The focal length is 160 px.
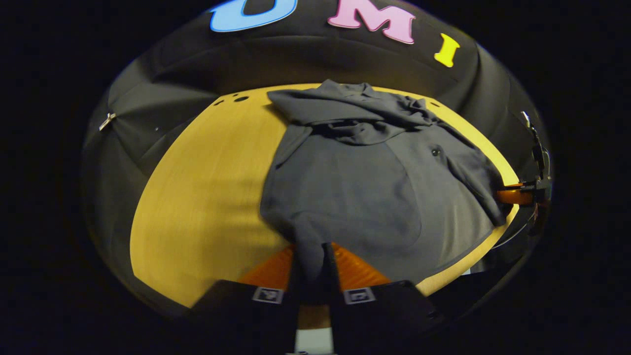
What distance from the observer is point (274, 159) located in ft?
0.756

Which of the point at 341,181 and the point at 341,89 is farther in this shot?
the point at 341,89

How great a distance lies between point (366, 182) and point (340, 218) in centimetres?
7.2

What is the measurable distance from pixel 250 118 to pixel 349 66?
1.499 ft

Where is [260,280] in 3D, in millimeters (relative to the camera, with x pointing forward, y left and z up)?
(73, 33, -67)

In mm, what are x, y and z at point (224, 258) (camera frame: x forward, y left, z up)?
(134, 100, -96)

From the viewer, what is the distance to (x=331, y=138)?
0.880 feet

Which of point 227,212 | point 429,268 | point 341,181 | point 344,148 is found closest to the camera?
point 429,268

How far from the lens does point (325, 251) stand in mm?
117

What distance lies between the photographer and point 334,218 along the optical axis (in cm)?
16.5

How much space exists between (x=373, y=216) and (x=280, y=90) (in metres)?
0.360

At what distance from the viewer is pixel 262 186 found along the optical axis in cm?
20.1

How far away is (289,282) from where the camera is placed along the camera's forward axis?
0.073 meters

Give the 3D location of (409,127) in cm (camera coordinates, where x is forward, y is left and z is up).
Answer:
(28.9, -21.3, 13.7)

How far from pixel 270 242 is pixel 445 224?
22.6 centimetres

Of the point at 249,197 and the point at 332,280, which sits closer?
the point at 332,280

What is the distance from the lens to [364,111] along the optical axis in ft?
0.914

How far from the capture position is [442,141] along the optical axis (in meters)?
0.263

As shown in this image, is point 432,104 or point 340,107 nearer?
point 340,107

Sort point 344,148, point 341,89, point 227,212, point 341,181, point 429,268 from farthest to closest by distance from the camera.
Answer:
point 341,89 > point 344,148 > point 341,181 > point 227,212 > point 429,268

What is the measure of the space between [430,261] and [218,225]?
10.16 inches

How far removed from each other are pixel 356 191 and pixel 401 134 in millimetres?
195

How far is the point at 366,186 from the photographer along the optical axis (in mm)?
201
